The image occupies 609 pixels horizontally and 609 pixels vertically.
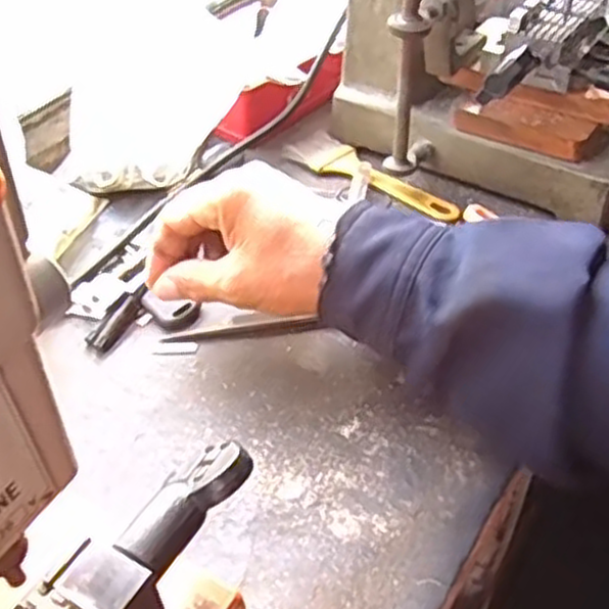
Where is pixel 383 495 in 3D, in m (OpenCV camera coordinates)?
(0.040, 0.094, 0.390)

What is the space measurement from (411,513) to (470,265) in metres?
0.12

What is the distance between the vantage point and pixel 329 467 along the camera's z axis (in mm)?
403

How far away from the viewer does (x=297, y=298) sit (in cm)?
39.9

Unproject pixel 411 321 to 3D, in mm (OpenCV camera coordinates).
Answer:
(53, 8, 382)

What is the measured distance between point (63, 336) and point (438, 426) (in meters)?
0.23

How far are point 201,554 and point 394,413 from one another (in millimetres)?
125

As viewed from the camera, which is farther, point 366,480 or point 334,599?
point 366,480

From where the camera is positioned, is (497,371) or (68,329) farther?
(68,329)

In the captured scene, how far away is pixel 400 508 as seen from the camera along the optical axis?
1.261 ft

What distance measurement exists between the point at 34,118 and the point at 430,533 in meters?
0.39

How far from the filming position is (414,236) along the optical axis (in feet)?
1.29

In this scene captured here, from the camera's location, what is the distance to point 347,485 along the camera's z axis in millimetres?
395

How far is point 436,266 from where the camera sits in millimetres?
381

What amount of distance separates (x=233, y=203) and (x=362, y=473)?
151 millimetres

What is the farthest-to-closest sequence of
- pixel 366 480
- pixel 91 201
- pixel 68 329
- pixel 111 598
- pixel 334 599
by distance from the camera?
pixel 91 201, pixel 68 329, pixel 366 480, pixel 334 599, pixel 111 598

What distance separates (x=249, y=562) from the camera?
36.8cm

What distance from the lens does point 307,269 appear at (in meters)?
0.39

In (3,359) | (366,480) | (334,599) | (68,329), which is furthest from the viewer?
(68,329)

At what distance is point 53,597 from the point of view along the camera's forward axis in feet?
0.79

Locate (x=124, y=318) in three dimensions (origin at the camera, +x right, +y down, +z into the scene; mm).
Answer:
(-107, 8, 477)

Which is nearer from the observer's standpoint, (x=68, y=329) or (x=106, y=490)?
(x=106, y=490)

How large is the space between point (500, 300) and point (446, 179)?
0.766 ft
